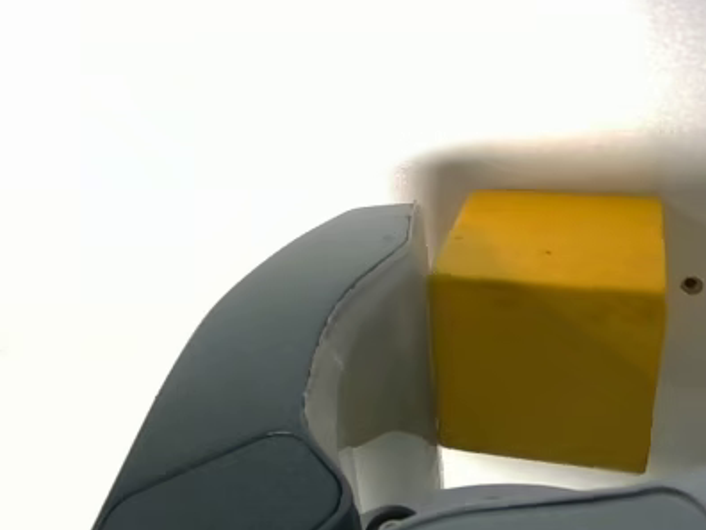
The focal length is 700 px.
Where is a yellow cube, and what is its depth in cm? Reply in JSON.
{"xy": [548, 282], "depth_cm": 11.4}
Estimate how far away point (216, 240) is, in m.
0.180
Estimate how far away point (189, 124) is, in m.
0.165
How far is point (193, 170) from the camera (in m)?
0.171
